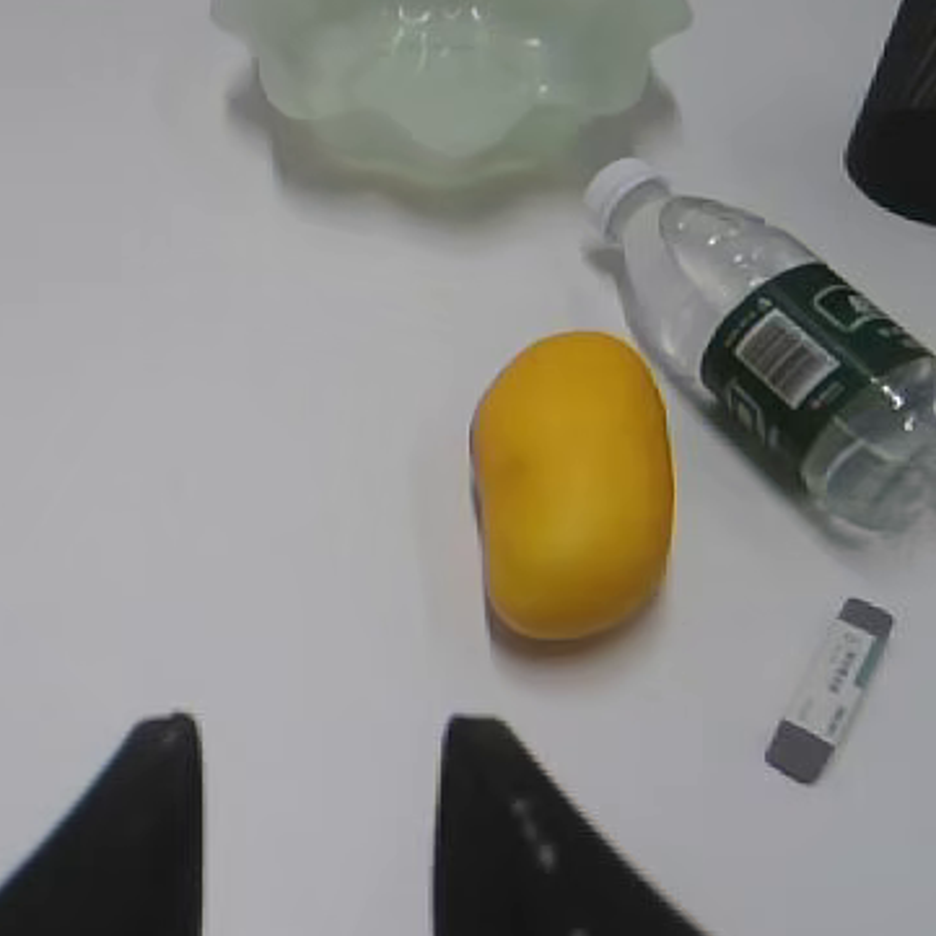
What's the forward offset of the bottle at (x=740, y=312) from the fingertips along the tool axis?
13 inches.

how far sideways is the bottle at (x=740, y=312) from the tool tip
6 inches to the right.

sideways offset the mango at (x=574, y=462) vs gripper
3 inches to the right.

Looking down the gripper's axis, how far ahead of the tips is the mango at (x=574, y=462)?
11 inches.

